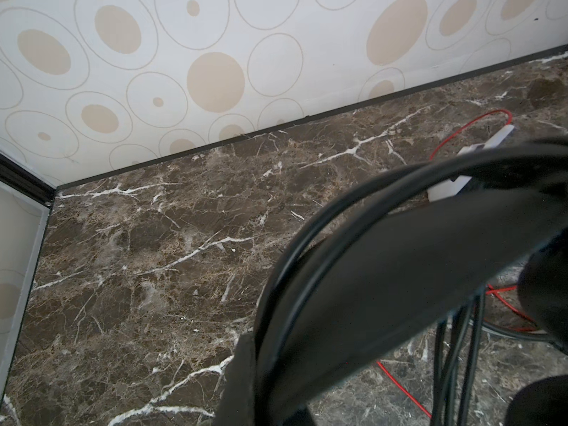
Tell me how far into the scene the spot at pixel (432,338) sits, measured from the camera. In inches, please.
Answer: Roughly 12.5 in from the viewpoint.
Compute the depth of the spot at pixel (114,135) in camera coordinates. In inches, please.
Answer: The depth is 17.4 in.
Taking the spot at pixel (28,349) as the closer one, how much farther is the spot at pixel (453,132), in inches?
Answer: The spot at pixel (453,132) is farther by 5.3 in.
